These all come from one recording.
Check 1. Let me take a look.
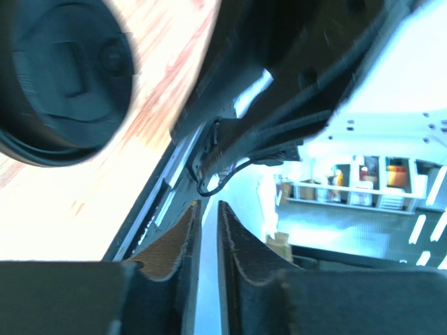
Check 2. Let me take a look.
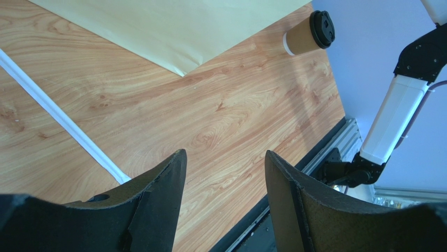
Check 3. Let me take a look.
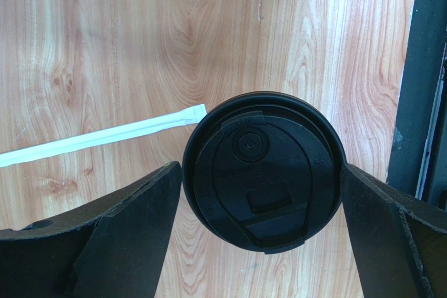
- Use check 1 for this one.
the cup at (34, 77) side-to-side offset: Left by 2.5 in
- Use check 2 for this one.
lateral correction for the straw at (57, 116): Left by 7.7 in
